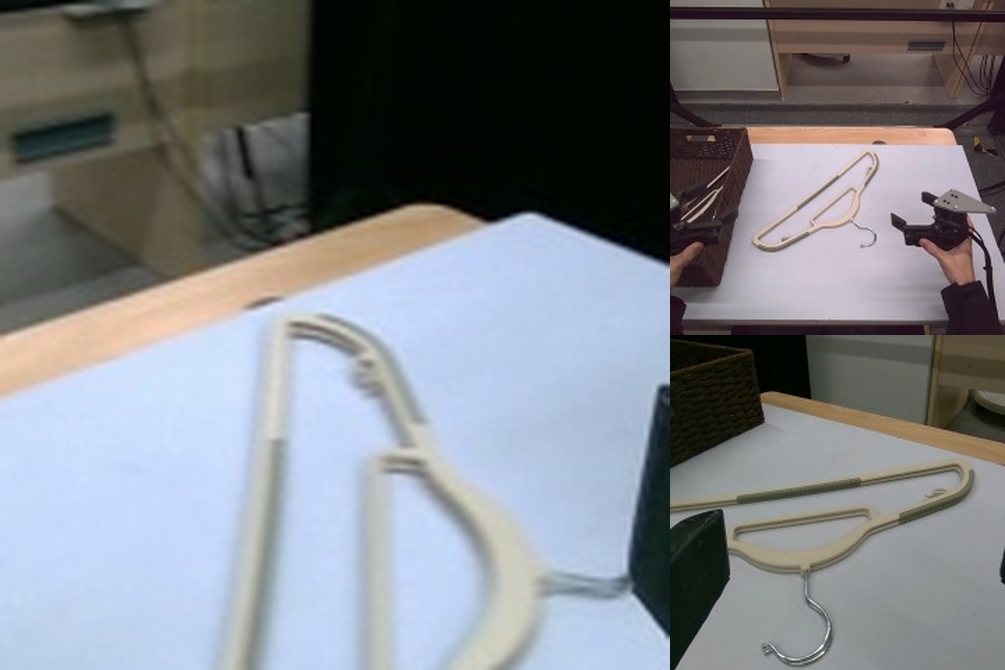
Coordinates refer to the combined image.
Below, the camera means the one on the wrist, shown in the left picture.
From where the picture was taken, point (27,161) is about 1561 mm away.
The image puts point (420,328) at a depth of 597 mm.
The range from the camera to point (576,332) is 609 mm.
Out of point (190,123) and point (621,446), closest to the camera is point (621,446).
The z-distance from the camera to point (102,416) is 481 mm.
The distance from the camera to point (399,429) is 497 mm.
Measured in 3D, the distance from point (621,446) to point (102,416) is 274 mm.
